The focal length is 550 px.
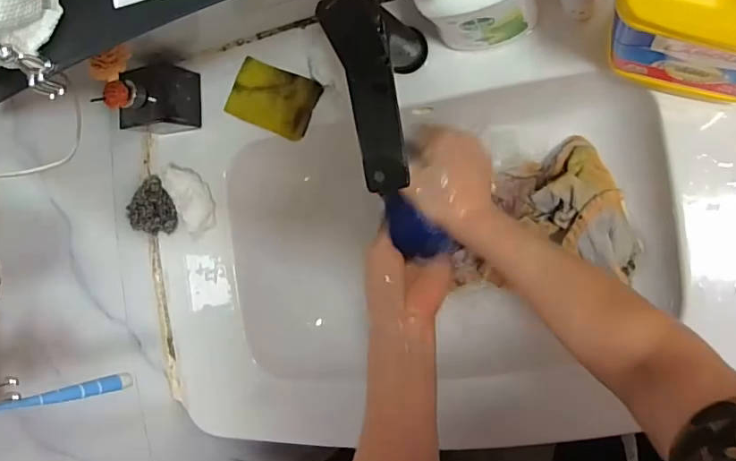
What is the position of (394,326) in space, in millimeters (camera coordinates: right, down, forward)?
(23, 84, 477)

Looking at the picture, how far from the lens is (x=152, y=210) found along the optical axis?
62.5 cm

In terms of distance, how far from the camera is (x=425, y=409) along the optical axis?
46.1 cm

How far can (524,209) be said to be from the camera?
1.916 ft

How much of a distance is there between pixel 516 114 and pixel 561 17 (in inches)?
5.04

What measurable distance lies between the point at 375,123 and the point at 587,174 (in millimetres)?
254

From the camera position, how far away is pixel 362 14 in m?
0.386

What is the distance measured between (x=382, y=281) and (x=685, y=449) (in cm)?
30.3

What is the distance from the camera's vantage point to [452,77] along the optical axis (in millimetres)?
536

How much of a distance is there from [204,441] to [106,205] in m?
0.346

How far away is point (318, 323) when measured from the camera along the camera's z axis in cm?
62.8

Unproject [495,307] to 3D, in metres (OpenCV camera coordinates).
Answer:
(0.143, 0.088, 0.607)

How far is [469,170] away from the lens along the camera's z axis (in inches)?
20.03

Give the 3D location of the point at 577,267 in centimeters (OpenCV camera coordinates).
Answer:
(15.8, 3.0, 39.6)

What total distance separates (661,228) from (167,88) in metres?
0.546

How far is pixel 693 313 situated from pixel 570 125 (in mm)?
242

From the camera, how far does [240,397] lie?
0.630 meters

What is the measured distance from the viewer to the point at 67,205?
53.7 cm
